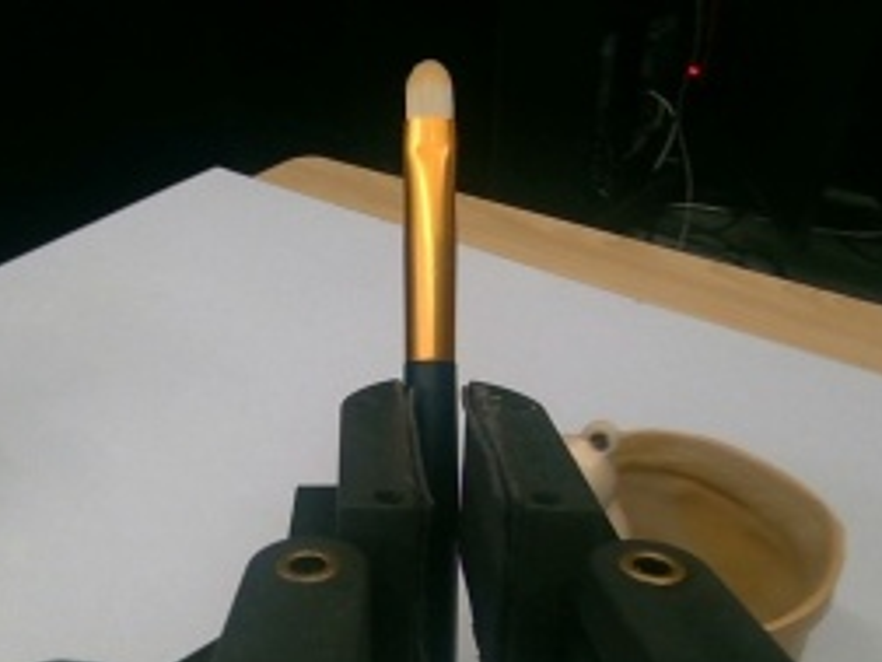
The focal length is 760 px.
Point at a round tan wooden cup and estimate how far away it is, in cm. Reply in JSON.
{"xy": [750, 527], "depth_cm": 22.9}
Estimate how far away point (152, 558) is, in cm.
32.2
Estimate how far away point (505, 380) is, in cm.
38.9
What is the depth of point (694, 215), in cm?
188.6
